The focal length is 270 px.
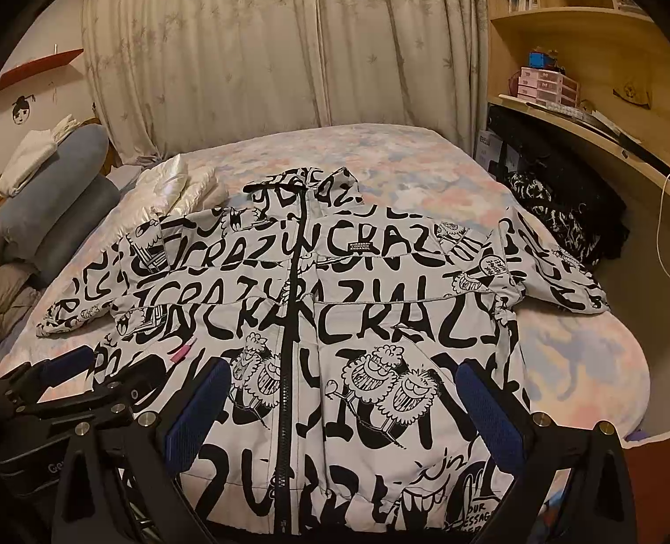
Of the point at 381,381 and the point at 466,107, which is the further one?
the point at 466,107

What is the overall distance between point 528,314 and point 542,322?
0.03 metres

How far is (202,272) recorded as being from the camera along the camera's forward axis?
1.717 feet

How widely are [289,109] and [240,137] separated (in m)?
0.42

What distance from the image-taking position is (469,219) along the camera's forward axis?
2.047ft

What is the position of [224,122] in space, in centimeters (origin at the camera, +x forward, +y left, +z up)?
(162.3, 78.8, 107.8)

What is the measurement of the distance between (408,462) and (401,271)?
1.044ft

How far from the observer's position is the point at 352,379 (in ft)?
1.05

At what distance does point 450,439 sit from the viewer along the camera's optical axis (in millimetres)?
240

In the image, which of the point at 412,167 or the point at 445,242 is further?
the point at 412,167

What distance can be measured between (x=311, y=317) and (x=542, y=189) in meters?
1.25

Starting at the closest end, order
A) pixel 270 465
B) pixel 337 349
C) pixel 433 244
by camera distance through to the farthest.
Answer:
pixel 270 465, pixel 337 349, pixel 433 244

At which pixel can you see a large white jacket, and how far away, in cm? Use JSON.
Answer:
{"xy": [376, 310], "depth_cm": 40.9}

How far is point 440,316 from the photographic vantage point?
384 millimetres

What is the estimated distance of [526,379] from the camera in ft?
0.96

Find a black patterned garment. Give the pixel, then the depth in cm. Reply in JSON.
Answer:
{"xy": [562, 213], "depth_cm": 82.3}

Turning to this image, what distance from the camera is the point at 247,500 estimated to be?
0.21 metres

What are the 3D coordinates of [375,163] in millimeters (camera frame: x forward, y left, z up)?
(991, -155, 424)

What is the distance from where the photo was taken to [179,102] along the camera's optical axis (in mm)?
1472
